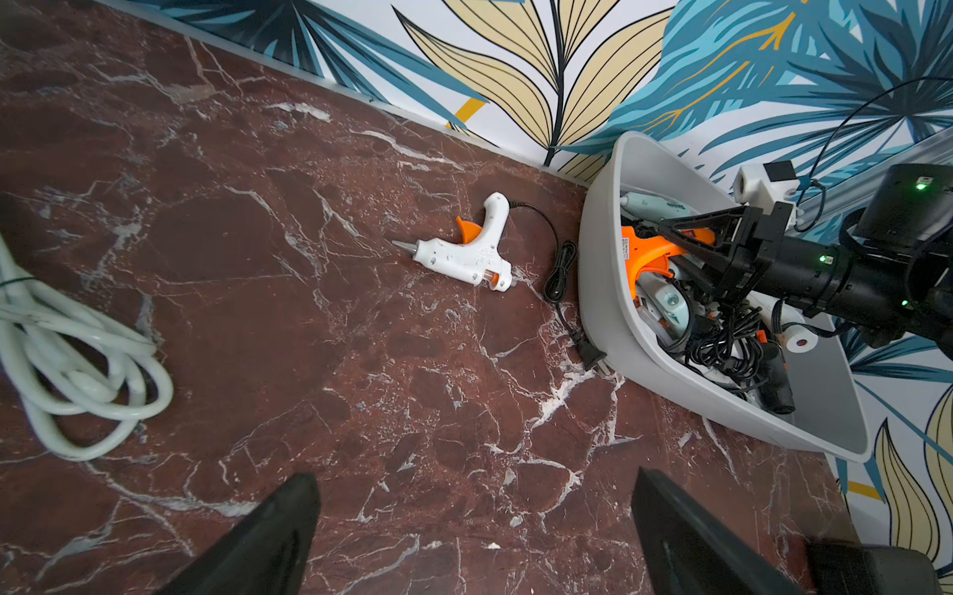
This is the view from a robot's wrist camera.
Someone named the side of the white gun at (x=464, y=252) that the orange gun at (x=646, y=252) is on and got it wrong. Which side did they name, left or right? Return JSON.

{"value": "left"}

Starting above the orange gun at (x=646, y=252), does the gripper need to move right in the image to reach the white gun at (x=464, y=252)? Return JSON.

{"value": "no"}

